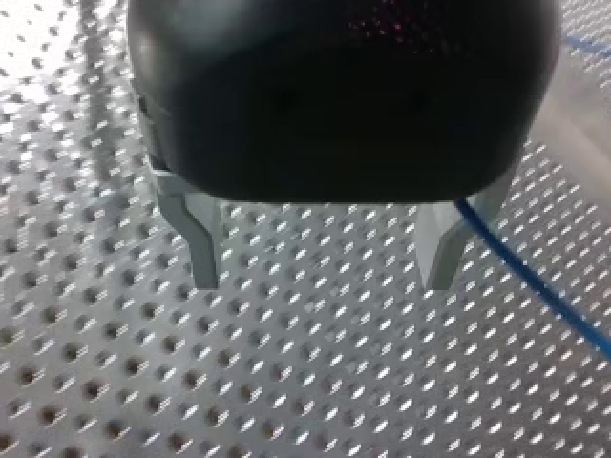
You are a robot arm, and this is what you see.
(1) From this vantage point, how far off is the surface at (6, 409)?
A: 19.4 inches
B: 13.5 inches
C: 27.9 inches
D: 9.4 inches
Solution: D
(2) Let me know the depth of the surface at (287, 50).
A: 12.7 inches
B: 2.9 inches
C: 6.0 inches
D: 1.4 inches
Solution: B
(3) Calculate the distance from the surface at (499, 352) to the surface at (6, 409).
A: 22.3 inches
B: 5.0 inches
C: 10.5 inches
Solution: C
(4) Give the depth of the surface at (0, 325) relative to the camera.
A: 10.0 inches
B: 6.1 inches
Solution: A
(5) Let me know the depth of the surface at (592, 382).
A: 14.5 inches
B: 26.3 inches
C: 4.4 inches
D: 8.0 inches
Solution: A
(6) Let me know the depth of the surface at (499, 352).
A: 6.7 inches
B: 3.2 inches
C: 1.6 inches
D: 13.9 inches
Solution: D
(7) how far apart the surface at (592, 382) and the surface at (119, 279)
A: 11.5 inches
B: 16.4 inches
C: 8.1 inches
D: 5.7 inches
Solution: A
